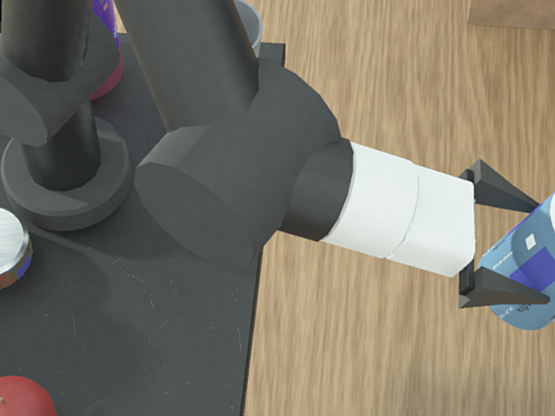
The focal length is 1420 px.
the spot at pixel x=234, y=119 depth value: 0.95 m.
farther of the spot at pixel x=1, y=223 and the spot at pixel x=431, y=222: The spot at pixel x=1, y=223.
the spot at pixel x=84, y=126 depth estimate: 1.38 m.
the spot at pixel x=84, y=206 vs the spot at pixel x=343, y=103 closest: The spot at pixel x=84, y=206.
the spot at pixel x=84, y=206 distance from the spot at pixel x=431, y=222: 0.52 m.
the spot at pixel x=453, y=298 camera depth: 2.16 m.
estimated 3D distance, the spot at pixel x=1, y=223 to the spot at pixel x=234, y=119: 0.54 m.
